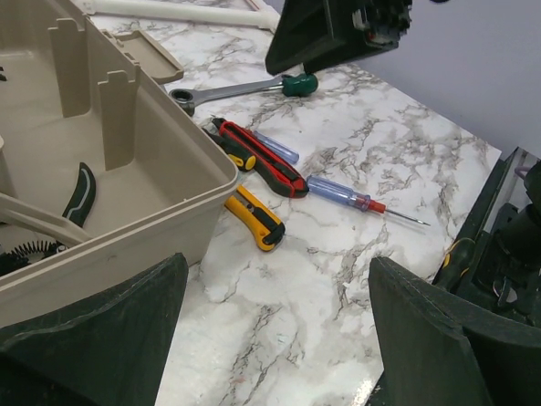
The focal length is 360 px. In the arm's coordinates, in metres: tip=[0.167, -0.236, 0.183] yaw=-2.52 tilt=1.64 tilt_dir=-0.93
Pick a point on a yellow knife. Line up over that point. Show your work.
Yellow knife: pixel (255, 217)
Where the gripper would land: (228, 397)
Error right in the image ≈ 0.005 m
Error up in the image ≈ 0.171 m
Image right, in the arm's axes = (cos(yaw), sin(yaw)) = (cos(-2.52), sin(-2.52)) = (-0.813, -0.582)
Image up, in the arm's axes = (-sin(yaw), cos(yaw)) = (0.582, -0.813)
Move = error right × image right + error up × image up = 0.005 × (-0.813, -0.582) + 0.171 × (0.582, -0.813) = (0.095, -0.142) m
Target = tip + move = (0.167, -0.236) + (0.095, -0.142) = (0.262, -0.378) m
Distance to move = √(0.095² + (-0.142)²) = 0.171 m
Lined up before moving (within 0.02 m)? 0.171 ≥ 0.02, so no
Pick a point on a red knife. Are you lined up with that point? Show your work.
Red knife: pixel (265, 161)
Where the gripper would land: (228, 397)
Error right in the image ≈ 0.008 m
Error up in the image ≈ 0.264 m
Image right, in the arm's axes = (cos(yaw), sin(yaw)) = (cos(-2.52), sin(-2.52)) = (-0.813, -0.582)
Image up, in the arm's axes = (-sin(yaw), cos(yaw)) = (0.582, -0.813)
Move = error right × image right + error up × image up = 0.008 × (-0.813, -0.582) + 0.264 × (0.582, -0.813) = (0.147, -0.219) m
Target = tip + move = (0.167, -0.236) + (0.147, -0.219) = (0.314, -0.455) m
Distance to move = √(0.147² + (-0.219)²) = 0.264 m
Lined up (within 0.02 m)? 0.264 ≥ 0.02, so no
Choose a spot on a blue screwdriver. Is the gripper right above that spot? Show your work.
Blue screwdriver: pixel (357, 194)
Where the gripper would land: (228, 397)
Error right in the image ≈ 0.127 m
Error up in the image ≈ 0.242 m
Image right, in the arm's axes = (cos(yaw), sin(yaw)) = (cos(-2.52), sin(-2.52)) = (-0.813, -0.582)
Image up, in the arm's axes = (-sin(yaw), cos(yaw)) = (0.582, -0.813)
Move = error right × image right + error up × image up = 0.127 × (-0.813, -0.582) + 0.242 × (0.582, -0.813) = (0.038, -0.271) m
Target = tip + move = (0.167, -0.236) + (0.038, -0.271) = (0.205, -0.507) m
Distance to move = √(0.038² + (-0.271)²) = 0.274 m
Lined up (within 0.02 m)? 0.274 ≥ 0.02, so no
